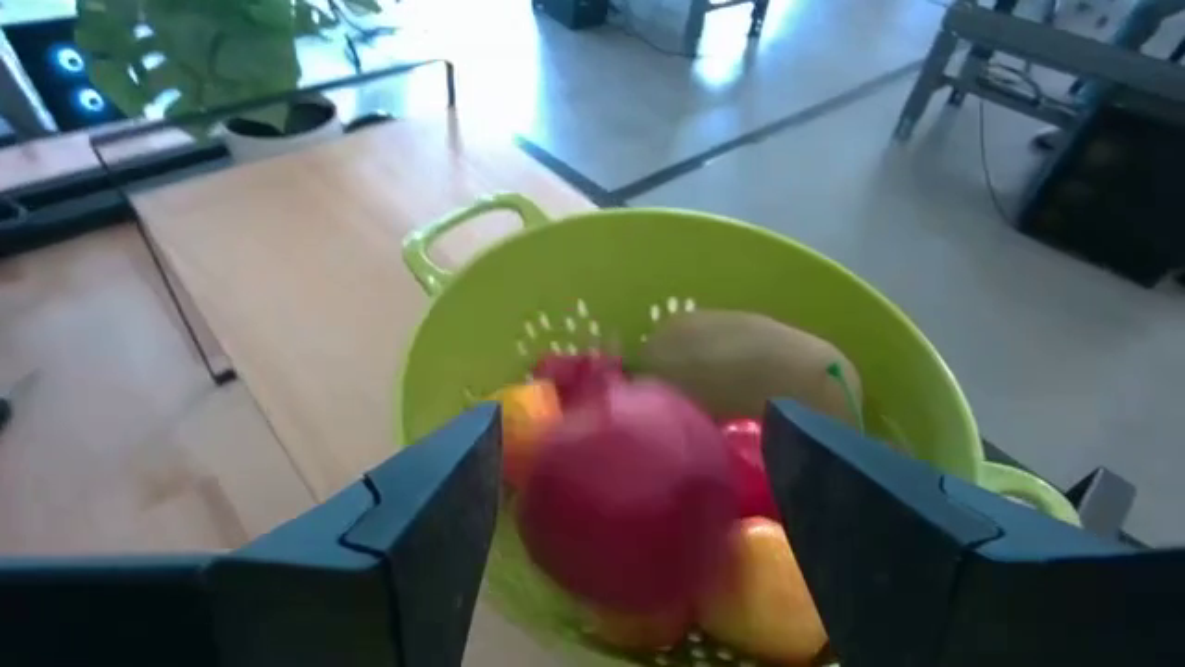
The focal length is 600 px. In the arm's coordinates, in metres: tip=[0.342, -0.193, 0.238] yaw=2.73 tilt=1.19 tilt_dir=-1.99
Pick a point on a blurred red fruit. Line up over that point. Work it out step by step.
Blurred red fruit: pixel (630, 490)
Where the gripper would land: (636, 485)
Error right in the picture ≈ -0.001 m
Error up in the picture ≈ 0.000 m
Picture right, in the arm's axes = (cos(yaw), sin(yaw)) = (cos(2.73), sin(2.73)) = (-0.916, 0.400)
Picture up, in the arm's axes = (-sin(yaw), cos(yaw)) = (-0.400, -0.916)
Move = error right × picture right + error up × picture up = -0.001 × (-0.916, 0.400) + 0.000 × (-0.400, -0.916) = (0.001, 0.000) m
Target = tip + move = (0.342, -0.193) + (0.001, 0.000) = (0.343, -0.193) m
Length of the move = √(0.001² + 0.000²) = 0.001 m
Lined up to begin with (within 0.02 m)? 0.001 < 0.02, so yes
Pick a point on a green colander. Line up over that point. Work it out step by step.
Green colander: pixel (889, 397)
Where the gripper would land: (636, 485)
Error right in the picture ≈ 0.085 m
Error up in the picture ≈ 0.055 m
Picture right, in the arm's axes = (cos(yaw), sin(yaw)) = (cos(2.73), sin(2.73)) = (-0.916, 0.400)
Picture up, in the arm's axes = (-sin(yaw), cos(yaw)) = (-0.400, -0.916)
Move = error right × picture right + error up × picture up = 0.085 × (-0.916, 0.400) + 0.055 × (-0.400, -0.916) = (-0.100, -0.016) m
Target = tip + move = (0.342, -0.193) + (-0.100, -0.016) = (0.242, -0.209) m
Length of the move = √((-0.100)² + (-0.016)²) = 0.101 m
Lined up to begin with (within 0.02 m)? 0.101 ≥ 0.02, so no
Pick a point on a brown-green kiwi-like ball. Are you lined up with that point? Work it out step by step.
Brown-green kiwi-like ball: pixel (741, 352)
Where the gripper would land: (636, 485)
Error right in the picture ≈ 0.037 m
Error up in the picture ≈ 0.060 m
Picture right, in the arm's axes = (cos(yaw), sin(yaw)) = (cos(2.73), sin(2.73)) = (-0.916, 0.400)
Picture up, in the arm's axes = (-sin(yaw), cos(yaw)) = (-0.400, -0.916)
Move = error right × picture right + error up × picture up = 0.037 × (-0.916, 0.400) + 0.060 × (-0.400, -0.916) = (-0.058, -0.040) m
Target = tip + move = (0.342, -0.193) + (-0.058, -0.040) = (0.284, -0.233) m
Length of the move = √((-0.058)² + (-0.040)²) = 0.070 m
Lined up (within 0.02 m)? 0.070 ≥ 0.02, so no
